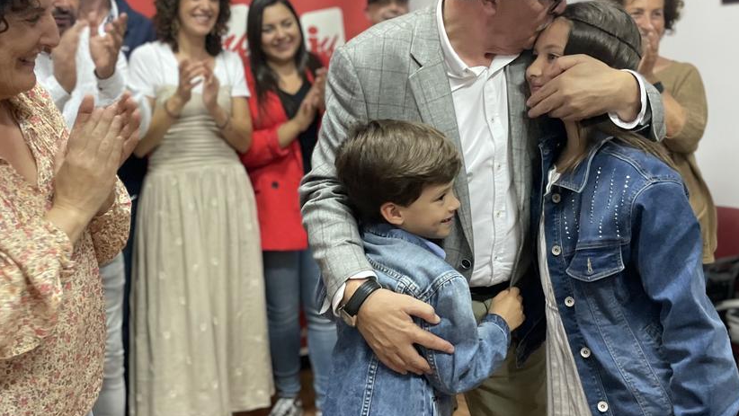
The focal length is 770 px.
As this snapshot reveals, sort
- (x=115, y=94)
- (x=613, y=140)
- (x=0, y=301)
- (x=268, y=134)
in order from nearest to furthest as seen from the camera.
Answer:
1. (x=0, y=301)
2. (x=613, y=140)
3. (x=115, y=94)
4. (x=268, y=134)

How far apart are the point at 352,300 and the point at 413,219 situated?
0.19 meters

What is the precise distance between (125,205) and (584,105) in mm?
850

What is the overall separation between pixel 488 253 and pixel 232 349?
1.55 metres

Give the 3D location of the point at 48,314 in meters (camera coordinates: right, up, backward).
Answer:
(-0.45, -0.15, -1.06)

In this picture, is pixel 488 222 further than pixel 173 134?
No

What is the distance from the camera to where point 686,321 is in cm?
131

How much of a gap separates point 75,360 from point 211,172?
1598 mm

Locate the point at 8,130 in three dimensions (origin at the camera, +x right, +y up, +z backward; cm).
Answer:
(-59, 13, -121)

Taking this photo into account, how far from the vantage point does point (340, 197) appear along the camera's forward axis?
1.48 m

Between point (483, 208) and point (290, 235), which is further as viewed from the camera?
point (290, 235)

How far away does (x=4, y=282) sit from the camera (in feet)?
3.29

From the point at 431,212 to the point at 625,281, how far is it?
37cm

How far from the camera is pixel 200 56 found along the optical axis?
112 inches

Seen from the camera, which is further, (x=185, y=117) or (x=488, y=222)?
(x=185, y=117)

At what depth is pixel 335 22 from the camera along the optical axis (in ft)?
12.6

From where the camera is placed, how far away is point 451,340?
4.39ft

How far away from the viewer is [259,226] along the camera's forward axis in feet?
9.68

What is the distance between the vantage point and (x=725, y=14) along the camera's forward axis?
3.34m

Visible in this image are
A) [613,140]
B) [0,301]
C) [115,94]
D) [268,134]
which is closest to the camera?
[0,301]

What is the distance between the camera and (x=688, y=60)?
11.5 feet

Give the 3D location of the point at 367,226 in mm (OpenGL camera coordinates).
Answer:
(-5, -36, -1468)

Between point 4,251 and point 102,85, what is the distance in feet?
5.02
